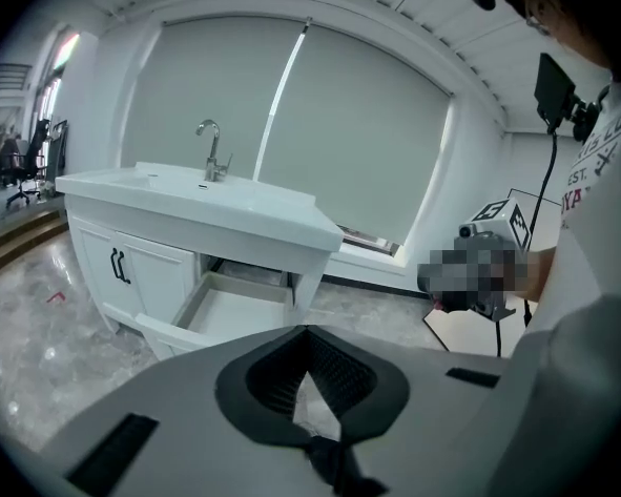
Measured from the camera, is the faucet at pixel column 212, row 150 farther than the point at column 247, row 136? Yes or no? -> No
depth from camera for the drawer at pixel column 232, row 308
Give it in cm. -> Approx. 40.7 centimetres
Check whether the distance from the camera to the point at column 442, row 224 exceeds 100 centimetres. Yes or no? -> Yes
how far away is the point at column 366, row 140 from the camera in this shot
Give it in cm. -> Approx. 130.5 centimetres
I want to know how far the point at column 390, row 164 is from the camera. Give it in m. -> Approx. 1.413 metres
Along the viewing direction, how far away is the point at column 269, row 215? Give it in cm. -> Approx. 31.9 centimetres
